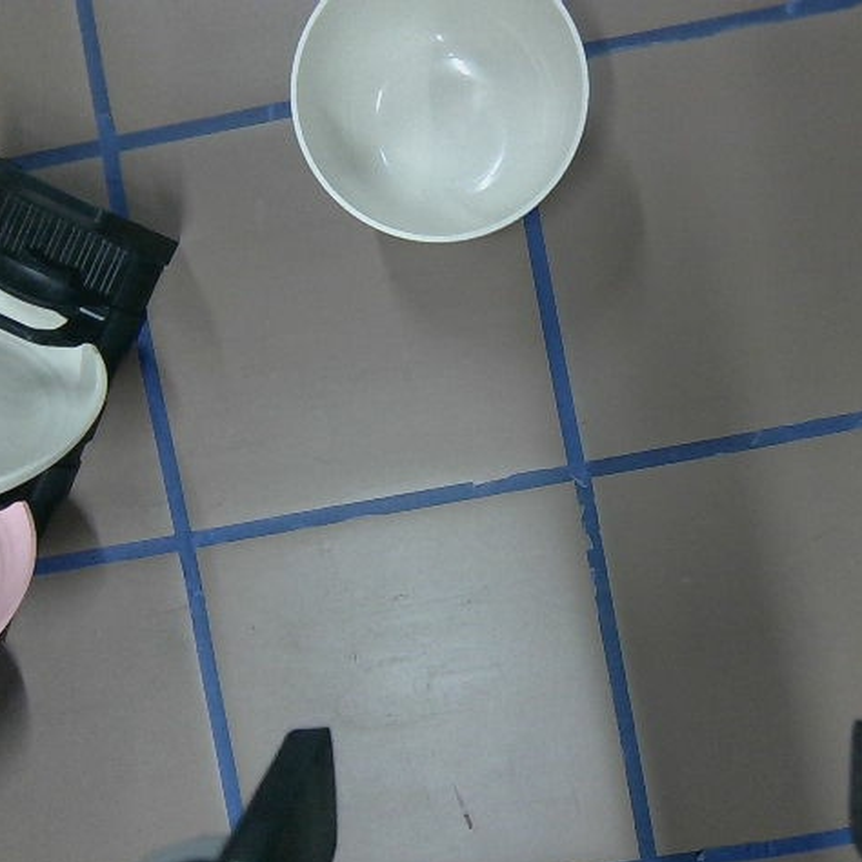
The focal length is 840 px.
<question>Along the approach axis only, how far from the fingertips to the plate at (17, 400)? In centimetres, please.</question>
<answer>Still 29.2 cm.</answer>
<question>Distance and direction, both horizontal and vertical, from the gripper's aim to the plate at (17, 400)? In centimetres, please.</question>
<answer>Move 28.3 cm to the left and 4.5 cm up to align with the plate at (17, 400).</answer>
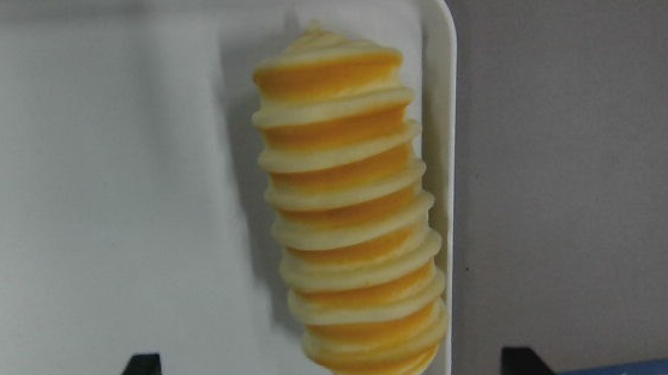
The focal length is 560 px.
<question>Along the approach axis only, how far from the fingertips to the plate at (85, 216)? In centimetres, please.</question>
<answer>Still 8.7 cm.</answer>
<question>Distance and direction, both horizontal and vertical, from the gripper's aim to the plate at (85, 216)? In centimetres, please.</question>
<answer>Move 10.0 cm to the left and 2.5 cm up to align with the plate at (85, 216).</answer>
